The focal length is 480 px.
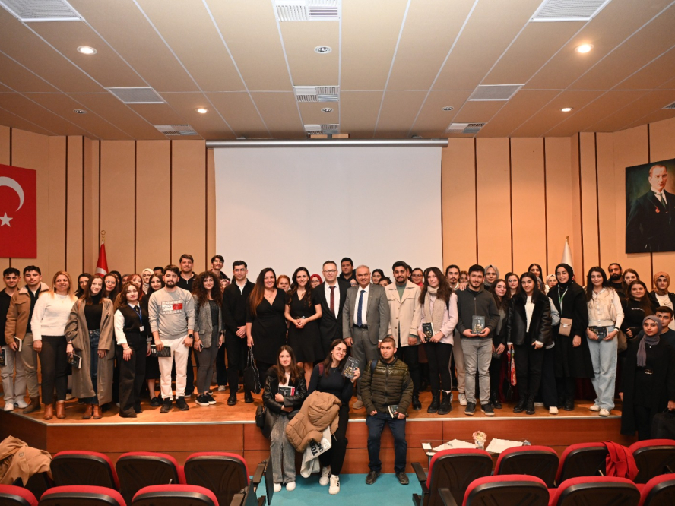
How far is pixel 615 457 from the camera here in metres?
3.07

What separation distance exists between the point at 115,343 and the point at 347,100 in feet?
12.9

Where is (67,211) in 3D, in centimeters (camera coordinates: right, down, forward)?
(-425, -65, 768)

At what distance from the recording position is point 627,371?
4.56m

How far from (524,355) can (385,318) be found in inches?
58.3

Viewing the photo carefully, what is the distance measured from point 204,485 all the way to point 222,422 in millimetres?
1642

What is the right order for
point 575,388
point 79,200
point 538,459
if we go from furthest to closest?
1. point 79,200
2. point 575,388
3. point 538,459

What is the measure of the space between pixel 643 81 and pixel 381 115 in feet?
10.5

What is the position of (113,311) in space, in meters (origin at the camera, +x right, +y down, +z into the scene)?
(-2.25, 0.59, 4.88)

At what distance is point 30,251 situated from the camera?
7.28 metres

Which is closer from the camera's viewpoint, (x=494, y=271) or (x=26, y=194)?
(x=494, y=271)

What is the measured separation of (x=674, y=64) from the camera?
5.14m

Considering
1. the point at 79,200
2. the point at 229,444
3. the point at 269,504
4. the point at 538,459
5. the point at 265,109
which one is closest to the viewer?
the point at 538,459

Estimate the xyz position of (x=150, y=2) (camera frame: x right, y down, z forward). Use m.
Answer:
(-1.53, -2.05, 3.99)

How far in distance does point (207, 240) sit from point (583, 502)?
22.4 ft

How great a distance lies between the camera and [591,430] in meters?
4.77

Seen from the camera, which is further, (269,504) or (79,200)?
(79,200)

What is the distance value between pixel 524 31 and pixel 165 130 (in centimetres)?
536

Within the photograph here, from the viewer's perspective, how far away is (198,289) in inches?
208

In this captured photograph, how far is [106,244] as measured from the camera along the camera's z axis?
8045 mm

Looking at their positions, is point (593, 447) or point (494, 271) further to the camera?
point (494, 271)

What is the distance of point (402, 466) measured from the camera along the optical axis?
440 centimetres

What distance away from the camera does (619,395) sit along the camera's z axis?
536cm
